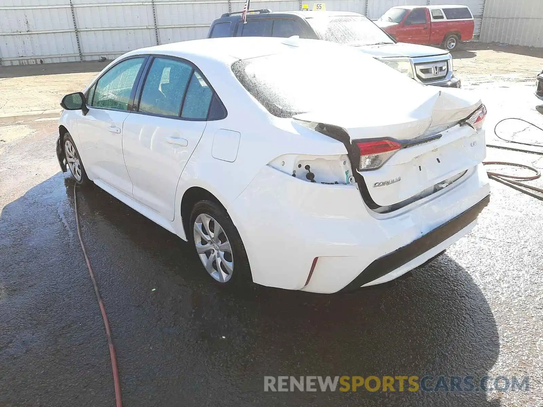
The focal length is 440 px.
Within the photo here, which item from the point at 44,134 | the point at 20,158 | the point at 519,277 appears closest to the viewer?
the point at 519,277

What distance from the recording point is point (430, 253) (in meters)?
2.66

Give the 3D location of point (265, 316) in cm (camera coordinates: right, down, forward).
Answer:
(-4, 74, 288)

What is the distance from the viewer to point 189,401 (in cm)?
227

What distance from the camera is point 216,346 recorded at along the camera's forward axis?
8.65 feet

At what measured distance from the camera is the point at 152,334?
108 inches

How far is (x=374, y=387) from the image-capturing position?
91.7 inches

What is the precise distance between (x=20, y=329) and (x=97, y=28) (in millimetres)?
19212

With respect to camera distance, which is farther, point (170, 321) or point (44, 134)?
point (44, 134)

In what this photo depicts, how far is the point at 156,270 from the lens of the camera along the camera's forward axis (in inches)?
136

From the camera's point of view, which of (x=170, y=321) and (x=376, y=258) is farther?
(x=170, y=321)

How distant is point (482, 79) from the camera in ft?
41.0

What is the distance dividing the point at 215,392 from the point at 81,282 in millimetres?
1566

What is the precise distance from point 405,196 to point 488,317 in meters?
1.03

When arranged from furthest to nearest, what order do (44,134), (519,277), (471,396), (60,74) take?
1. (60,74)
2. (44,134)
3. (519,277)
4. (471,396)

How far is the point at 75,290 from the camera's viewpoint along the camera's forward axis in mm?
3230

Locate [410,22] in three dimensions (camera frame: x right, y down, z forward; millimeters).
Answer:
(5353, -6961, 17047)

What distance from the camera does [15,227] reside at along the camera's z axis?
4.26 m

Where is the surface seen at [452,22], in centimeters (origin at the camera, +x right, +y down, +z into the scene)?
(739, -740, 1809)

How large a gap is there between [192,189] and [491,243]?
2.49 metres

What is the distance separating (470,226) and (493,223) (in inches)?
47.5

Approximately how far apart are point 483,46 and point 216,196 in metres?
22.7
